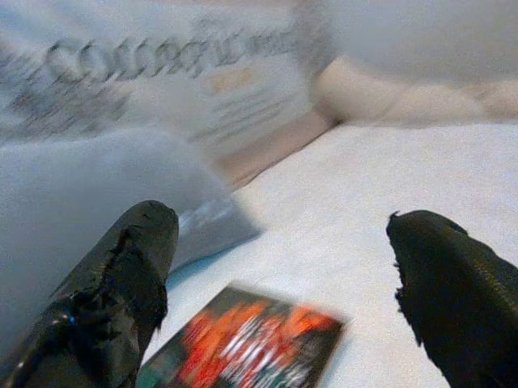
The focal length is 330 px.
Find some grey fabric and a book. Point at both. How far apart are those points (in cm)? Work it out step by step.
Grey fabric: at (65, 190), depth ≈ 32.3 cm
Book: at (251, 339), depth ≈ 28.7 cm
Difference across the image ≈ 22.6 cm
Depth difference = 32.3 - 28.7 = 3.6 cm
Distance = sqrt(difference across the image^2 + depth difference^2) = sqrt(22.6^2 + 3.6^2) = 22.9 cm
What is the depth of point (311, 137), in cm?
90.2
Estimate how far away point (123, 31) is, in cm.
53.3
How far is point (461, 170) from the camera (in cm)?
57.5
